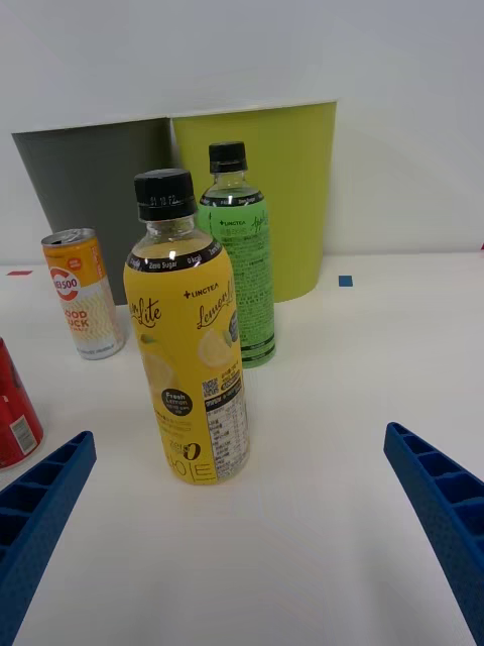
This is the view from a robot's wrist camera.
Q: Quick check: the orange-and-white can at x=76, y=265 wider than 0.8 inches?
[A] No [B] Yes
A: B
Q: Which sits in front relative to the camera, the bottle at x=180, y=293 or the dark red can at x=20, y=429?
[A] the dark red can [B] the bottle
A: B
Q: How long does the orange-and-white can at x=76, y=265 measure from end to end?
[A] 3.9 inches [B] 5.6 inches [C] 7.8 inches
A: B
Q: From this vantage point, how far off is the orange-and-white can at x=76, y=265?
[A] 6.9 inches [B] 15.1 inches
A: B
